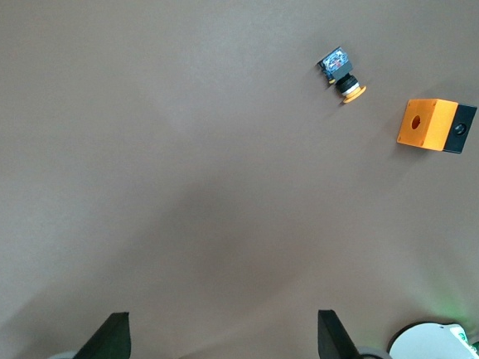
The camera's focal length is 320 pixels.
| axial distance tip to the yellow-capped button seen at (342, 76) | 34.2 cm |
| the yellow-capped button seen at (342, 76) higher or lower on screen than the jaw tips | Higher |
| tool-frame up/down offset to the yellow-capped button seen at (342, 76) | Up 20.8 cm |
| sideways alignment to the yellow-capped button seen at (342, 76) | Right 16.2 cm |
